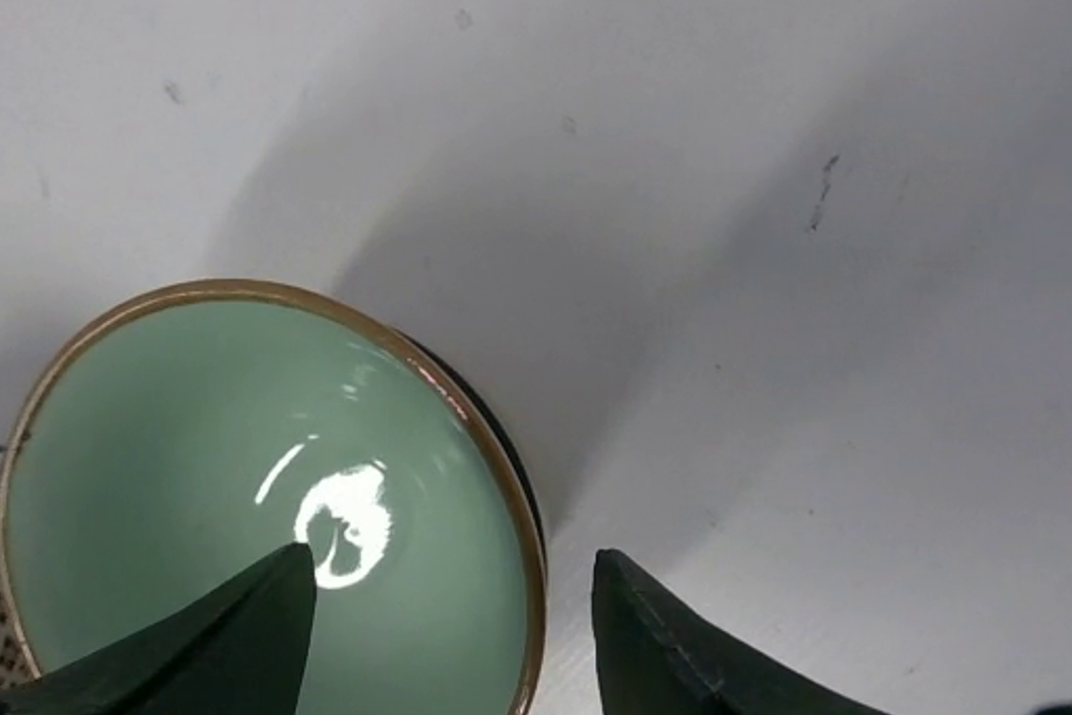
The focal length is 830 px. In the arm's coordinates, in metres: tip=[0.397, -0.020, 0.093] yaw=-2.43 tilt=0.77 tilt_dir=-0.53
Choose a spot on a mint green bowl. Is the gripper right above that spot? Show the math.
Mint green bowl: at (252, 451)
Going straight down, the gripper lands at: (550, 490)
Gap right in the picture ≈ -0.056 m
Gap up in the picture ≈ 0.016 m
Picture right, in the arm's axes = (cos(yaw), sin(yaw)) = (cos(-2.43), sin(-2.43)) = (-0.757, -0.653)
Picture up, in the arm's axes = (-sin(yaw), cos(yaw)) = (0.653, -0.757)
Move = gap right × picture right + gap up × picture up = -0.056 × (-0.757, -0.653) + 0.016 × (0.653, -0.757) = (0.053, 0.024) m
Goal = tip + move = (0.397, -0.020) + (0.053, 0.024) = (0.450, 0.004) m
Length of the move = √(0.053² + 0.024²) = 0.058 m
Lined up (within 0.02 m)? 0.058 ≥ 0.02, so no
